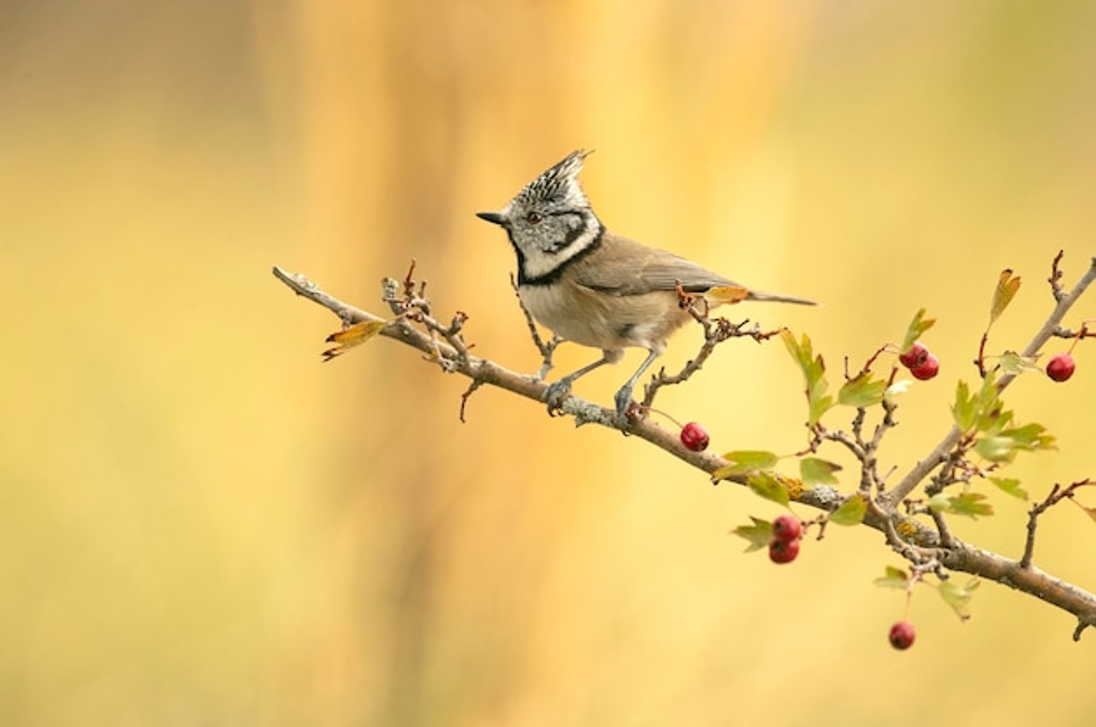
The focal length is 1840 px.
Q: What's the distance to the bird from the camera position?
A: 0.665 meters.
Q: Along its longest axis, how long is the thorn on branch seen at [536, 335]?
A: 0.031 meters.
